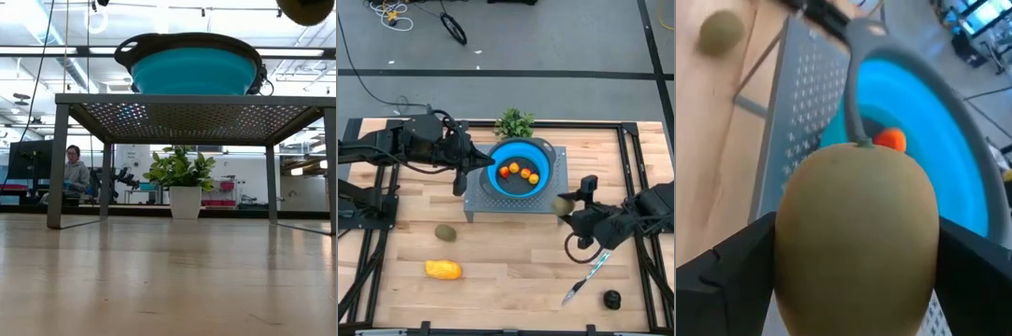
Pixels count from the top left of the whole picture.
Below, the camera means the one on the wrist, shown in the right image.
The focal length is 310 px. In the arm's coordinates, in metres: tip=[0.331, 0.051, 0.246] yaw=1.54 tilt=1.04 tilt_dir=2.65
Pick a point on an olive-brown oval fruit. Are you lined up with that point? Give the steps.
Olive-brown oval fruit: at (857, 234)
Where the gripper would land, going straight down: (857, 223)
Error right in the image ≈ -0.021 m
Error up in the image ≈ -0.015 m
Image right, in the arm's axes = (cos(yaw), sin(yaw)) = (cos(1.54), sin(1.54)) = (0.031, 1.000)
Image up, in the arm's axes = (-sin(yaw), cos(yaw)) = (-1.000, 0.031)
Move = error right × image right + error up × image up = -0.021 × (0.031, 1.000) + (-0.015) × (-1.000, 0.031) = (0.014, -0.021) m
Target = tip + move = (0.331, 0.051) + (0.014, -0.021) = (0.345, 0.030) m
Length of the move = √(0.014² + (-0.021)²) = 0.025 m
Lined up (within 0.02 m)? 0.025 ≥ 0.02, so no
